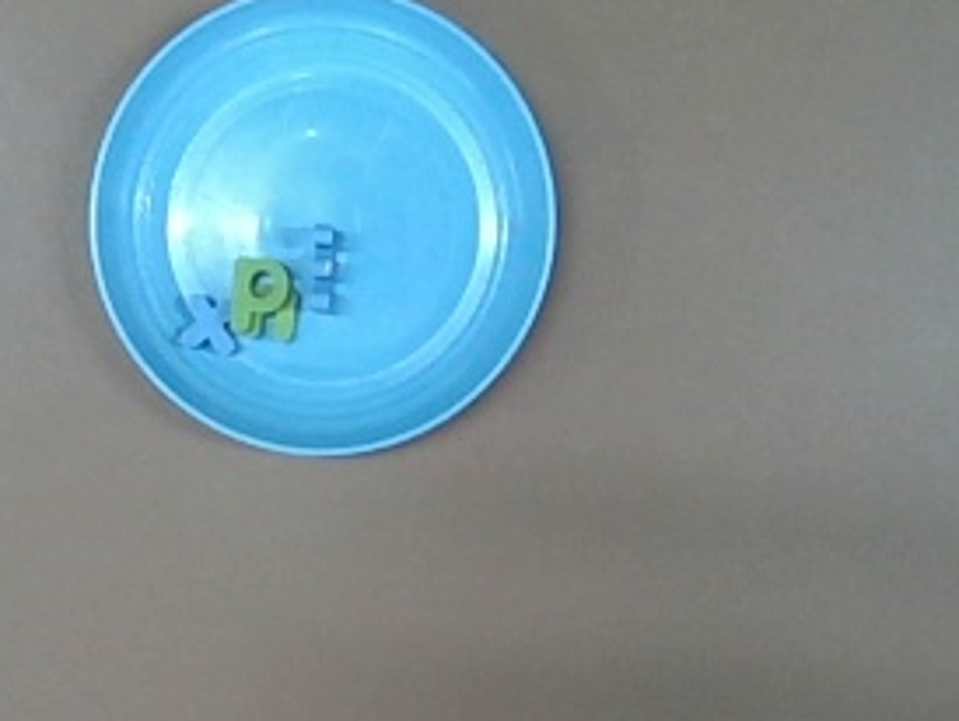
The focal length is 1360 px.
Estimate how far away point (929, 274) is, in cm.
60.5
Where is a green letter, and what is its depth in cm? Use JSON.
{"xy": [267, 299], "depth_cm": 59.8}
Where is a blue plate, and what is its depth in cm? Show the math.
Location: (400, 162)
Edge pixels: (89, 220), (558, 220)
Size in the image = 558 − 89 = 469 px
True size ≈ 20.1 cm
Distance from the camera = focal length × true size / size in the image = 1360 × 20.1 / 469 = 58.3 cm
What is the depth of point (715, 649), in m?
0.626
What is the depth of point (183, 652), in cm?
62.6
